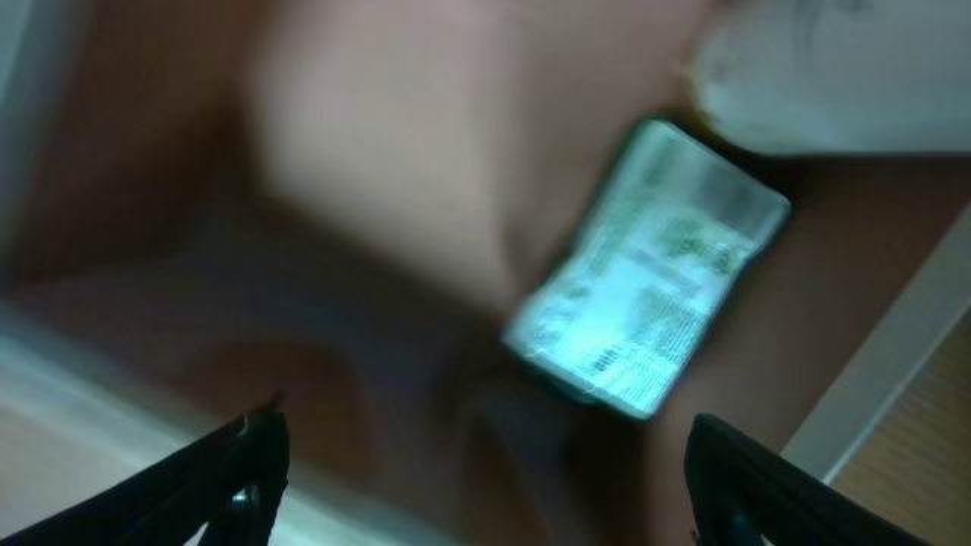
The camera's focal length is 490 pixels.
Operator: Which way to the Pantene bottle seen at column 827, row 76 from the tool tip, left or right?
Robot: right
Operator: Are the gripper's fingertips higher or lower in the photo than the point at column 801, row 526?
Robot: higher
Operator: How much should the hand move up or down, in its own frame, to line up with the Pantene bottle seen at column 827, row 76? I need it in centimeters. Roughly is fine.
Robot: 7 centimeters up
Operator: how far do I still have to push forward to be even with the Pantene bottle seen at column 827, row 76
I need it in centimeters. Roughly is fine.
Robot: 3 centimeters
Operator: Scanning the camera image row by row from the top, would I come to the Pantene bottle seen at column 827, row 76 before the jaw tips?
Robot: yes
